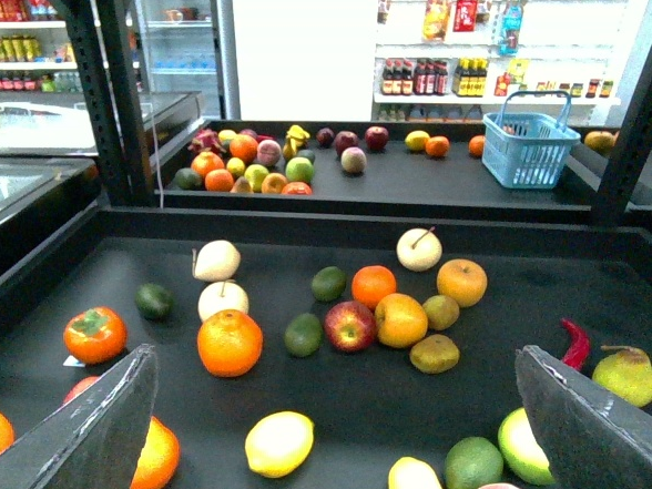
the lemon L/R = left
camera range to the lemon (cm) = 50
